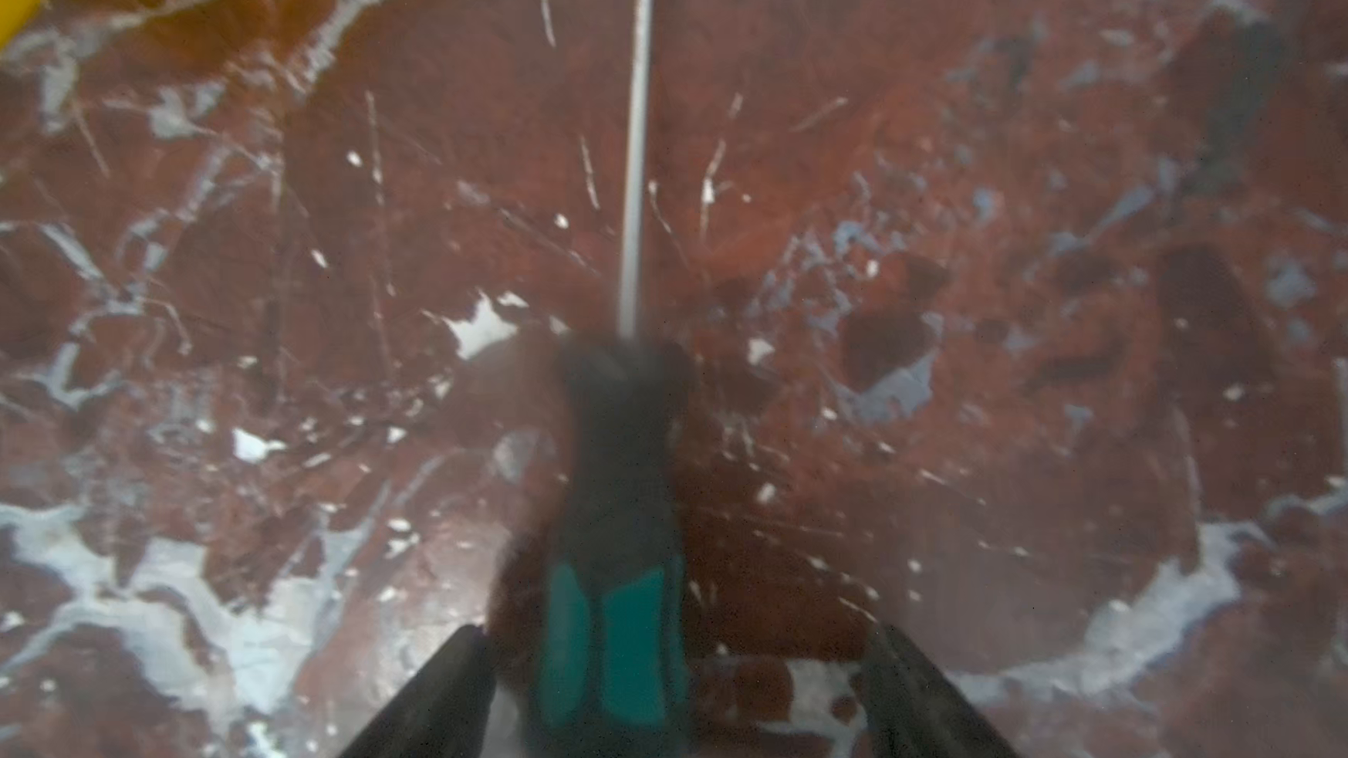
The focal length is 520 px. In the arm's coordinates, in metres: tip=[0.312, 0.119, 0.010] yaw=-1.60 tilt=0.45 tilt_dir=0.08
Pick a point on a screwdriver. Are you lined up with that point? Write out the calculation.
Screwdriver: pixel (608, 691)
Spot straight below the gripper: (679, 635)
Offset right in the image ~ -0.010 m
Offset up in the image ~ -0.001 m
Image right, in the arm's axes = (cos(yaw), sin(yaw)) = (cos(-1.60), sin(-1.60)) = (-0.029, -1.000)
Image up, in the arm's axes = (-sin(yaw), cos(yaw)) = (1.000, -0.029)
Move = offset right * image right + offset up * image up = -0.010 * (-0.029, -1.000) + (-0.001) * (1.000, -0.029) = (-0.001, 0.010) m
Target = tip + move = (0.312, 0.119) + (-0.001, 0.010) = (0.311, 0.129) m
Length of the move = sqrt((-0.001)**2 + 0.010**2) = 0.010 m
Lined up (within 0.02 m)? 0.010 < 0.02, so yes
